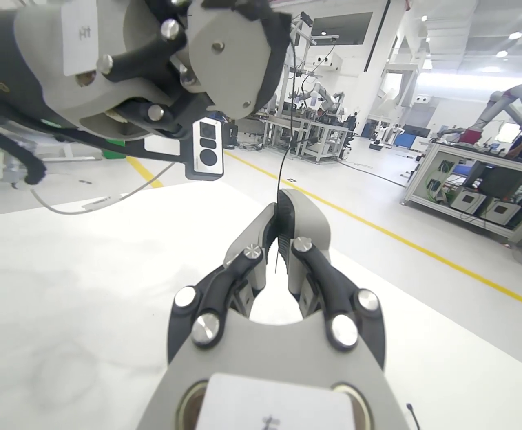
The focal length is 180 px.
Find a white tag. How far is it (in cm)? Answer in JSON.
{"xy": [236, 402], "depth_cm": 4.2}
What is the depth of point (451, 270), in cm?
156.6
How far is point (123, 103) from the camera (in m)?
0.093
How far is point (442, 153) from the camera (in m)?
2.405
